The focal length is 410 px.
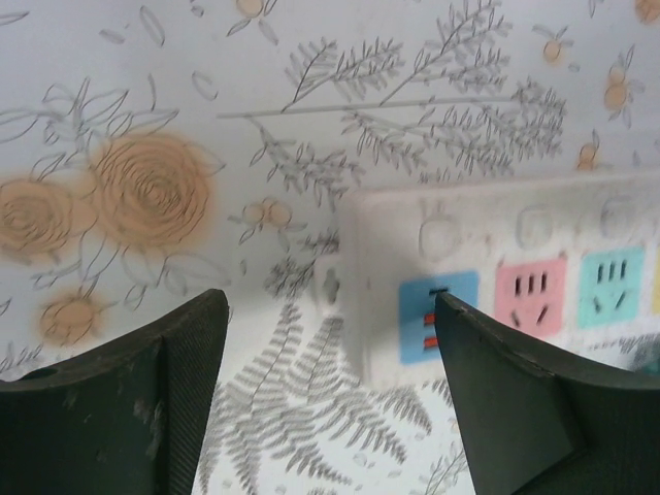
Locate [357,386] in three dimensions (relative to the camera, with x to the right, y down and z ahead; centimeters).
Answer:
(1.5, 6.4, 18.8)

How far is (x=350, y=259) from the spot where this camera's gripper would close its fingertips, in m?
0.017

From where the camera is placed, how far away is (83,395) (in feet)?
0.208

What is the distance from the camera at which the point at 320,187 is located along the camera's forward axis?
0.540 ft

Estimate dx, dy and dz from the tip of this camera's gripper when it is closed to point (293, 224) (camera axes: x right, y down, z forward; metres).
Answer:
(-0.015, -0.029, 0.016)

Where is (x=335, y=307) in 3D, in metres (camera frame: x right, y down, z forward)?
(0.004, 0.026, 0.177)

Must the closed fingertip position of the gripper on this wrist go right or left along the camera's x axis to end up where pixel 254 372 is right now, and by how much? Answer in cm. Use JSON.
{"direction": "left", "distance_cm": 3.2}

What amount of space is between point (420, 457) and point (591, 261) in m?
0.126

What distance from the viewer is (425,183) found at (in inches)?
6.92

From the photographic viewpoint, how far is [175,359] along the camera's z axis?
3.93 inches

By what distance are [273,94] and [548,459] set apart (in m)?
0.139

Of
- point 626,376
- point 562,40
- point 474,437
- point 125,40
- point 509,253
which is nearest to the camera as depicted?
point 626,376

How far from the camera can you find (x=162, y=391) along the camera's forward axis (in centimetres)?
9.3

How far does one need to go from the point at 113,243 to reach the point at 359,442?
0.142m

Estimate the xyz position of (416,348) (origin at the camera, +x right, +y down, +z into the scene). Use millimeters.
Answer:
(35, 38, 156)

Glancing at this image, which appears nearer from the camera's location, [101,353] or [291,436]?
[101,353]

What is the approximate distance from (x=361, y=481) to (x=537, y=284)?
0.418ft

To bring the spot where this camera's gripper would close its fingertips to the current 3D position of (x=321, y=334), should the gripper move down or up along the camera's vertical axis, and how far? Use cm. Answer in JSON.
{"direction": "down", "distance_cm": 1.9}

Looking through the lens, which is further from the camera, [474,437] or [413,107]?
[413,107]

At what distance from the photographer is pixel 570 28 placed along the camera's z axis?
179mm

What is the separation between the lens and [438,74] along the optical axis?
16.8 centimetres

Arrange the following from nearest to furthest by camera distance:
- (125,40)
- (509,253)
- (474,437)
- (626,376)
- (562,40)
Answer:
(626,376) < (474,437) < (125,40) < (509,253) < (562,40)

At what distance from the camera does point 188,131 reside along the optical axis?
148 millimetres

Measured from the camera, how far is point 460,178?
0.590 ft

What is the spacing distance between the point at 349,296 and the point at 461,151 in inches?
3.22

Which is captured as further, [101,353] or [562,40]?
[562,40]
